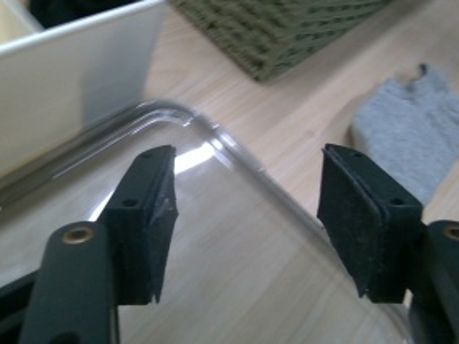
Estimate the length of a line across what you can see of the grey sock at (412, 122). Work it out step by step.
Actual size ≈ 7.9 cm
Edge pixels: (376, 92), (456, 159)
Size in pixels = √((456 - 376)² + (159 - 92)²) = 104 px
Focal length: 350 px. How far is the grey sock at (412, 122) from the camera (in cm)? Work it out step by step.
Distance = focal length · actual size / size in pixels = 350 · 7.9 / 104 = 26.6 cm
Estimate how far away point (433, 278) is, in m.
0.06
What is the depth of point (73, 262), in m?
0.06
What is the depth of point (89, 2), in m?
0.15
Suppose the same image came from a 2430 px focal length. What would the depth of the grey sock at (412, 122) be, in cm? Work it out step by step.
Distance = focal length · actual size / size in pixels = 2430 · 7.9 / 104 = 184.6 cm
